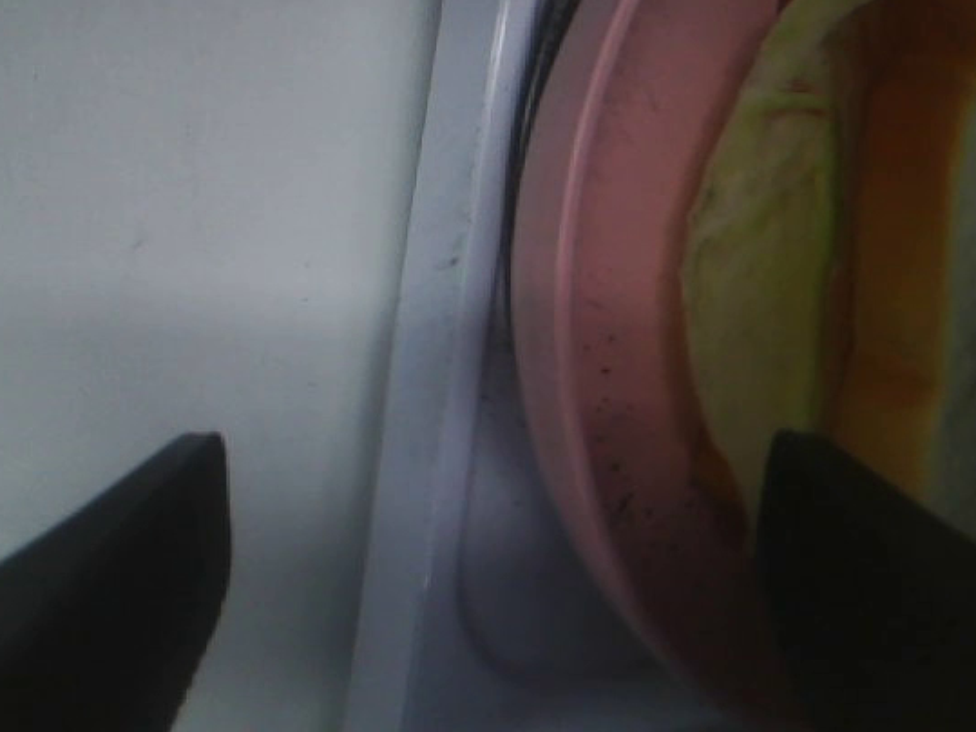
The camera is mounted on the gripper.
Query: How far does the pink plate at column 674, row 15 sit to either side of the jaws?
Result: Right: 3.8 centimetres.
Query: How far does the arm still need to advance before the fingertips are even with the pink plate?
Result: 9.0 centimetres.
